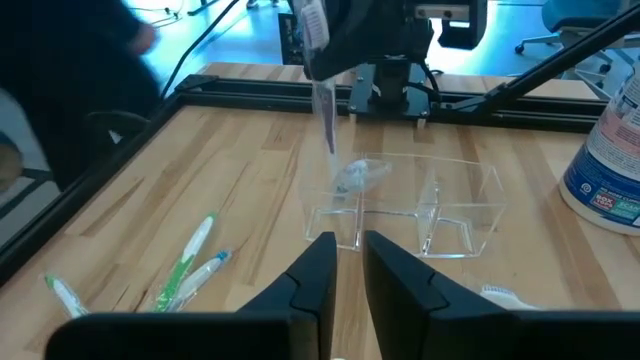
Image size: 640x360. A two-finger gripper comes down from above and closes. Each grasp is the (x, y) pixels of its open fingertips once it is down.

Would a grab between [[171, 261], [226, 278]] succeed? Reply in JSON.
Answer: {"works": true}

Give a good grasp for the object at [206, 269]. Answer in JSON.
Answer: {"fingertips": [[174, 260], [232, 269]]}

